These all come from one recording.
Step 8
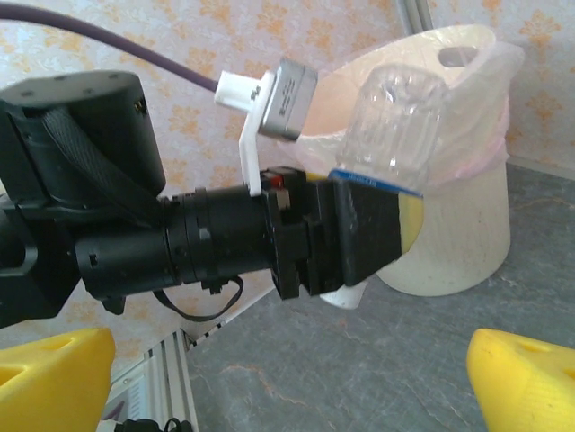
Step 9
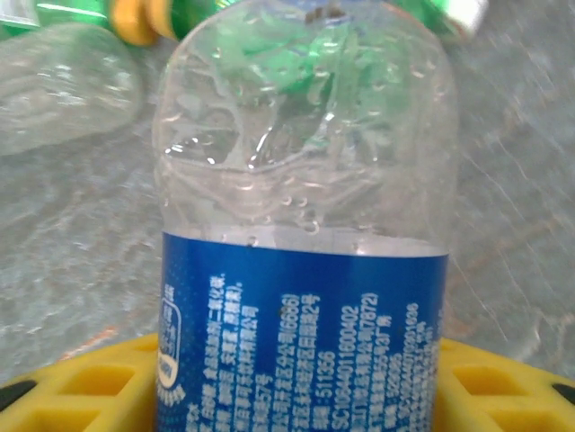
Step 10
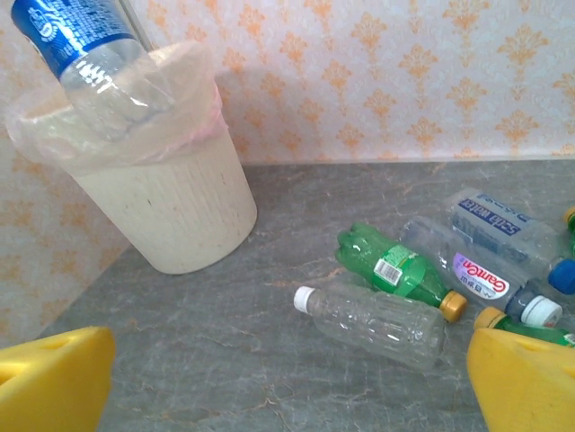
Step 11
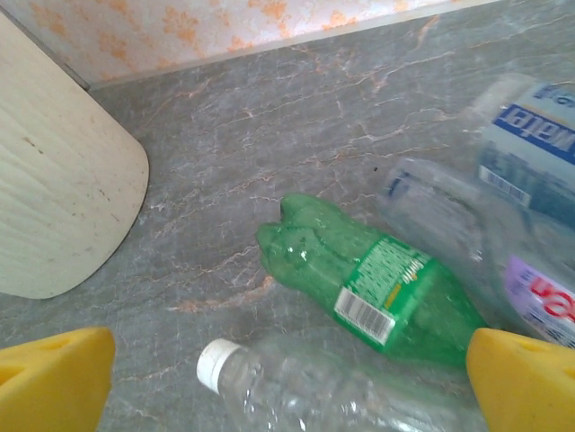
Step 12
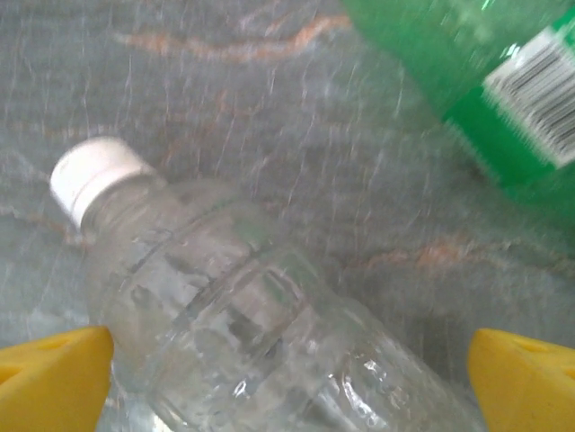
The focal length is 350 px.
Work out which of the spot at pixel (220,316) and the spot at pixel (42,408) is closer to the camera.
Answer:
The spot at pixel (42,408).
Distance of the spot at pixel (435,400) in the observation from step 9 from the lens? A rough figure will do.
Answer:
6 cm.
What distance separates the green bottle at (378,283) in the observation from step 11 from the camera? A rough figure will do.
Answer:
18 cm.
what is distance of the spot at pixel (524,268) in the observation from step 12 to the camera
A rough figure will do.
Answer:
13 cm.
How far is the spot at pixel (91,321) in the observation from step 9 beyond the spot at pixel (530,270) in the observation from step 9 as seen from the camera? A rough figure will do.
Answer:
6 cm.
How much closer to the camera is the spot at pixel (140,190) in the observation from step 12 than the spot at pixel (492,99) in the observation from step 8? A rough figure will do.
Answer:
22 cm.
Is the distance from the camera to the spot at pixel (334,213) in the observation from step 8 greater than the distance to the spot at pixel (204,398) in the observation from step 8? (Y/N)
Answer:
N.
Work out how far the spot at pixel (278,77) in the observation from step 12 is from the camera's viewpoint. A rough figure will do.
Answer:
16 cm.
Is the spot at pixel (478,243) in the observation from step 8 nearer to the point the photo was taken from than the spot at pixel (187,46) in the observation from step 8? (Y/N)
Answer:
Y.
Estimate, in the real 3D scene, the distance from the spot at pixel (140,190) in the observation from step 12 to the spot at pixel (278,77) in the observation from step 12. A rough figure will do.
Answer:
8 cm.
